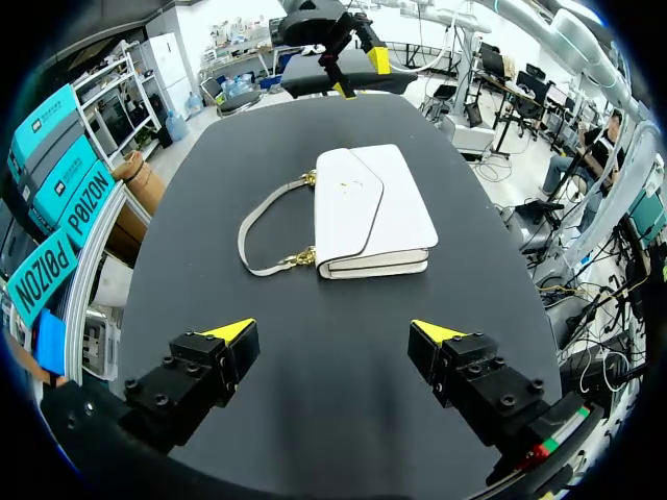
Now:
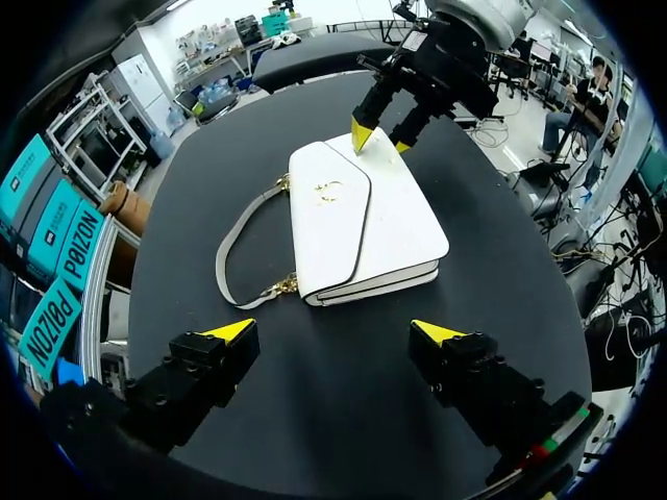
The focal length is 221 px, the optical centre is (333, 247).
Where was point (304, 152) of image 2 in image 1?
[330, 155]
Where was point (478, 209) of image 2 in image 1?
[466, 224]
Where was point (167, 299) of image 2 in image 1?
[179, 261]
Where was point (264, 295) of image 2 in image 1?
[281, 263]
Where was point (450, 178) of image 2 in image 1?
[446, 196]
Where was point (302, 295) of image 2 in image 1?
[317, 263]
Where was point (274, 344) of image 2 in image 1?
[283, 307]
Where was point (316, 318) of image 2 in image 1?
[324, 290]
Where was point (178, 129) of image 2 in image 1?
[194, 115]
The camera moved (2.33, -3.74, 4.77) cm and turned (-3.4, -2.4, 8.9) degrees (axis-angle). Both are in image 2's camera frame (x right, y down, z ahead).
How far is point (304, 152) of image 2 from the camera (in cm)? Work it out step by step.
Same point in image 1: (330, 155)
Lens distortion: too large to triangulate
Depth: about 26.5 cm
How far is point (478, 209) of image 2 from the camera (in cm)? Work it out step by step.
Same point in image 1: (466, 224)
Lens distortion: too large to triangulate
Depth: about 23.6 cm
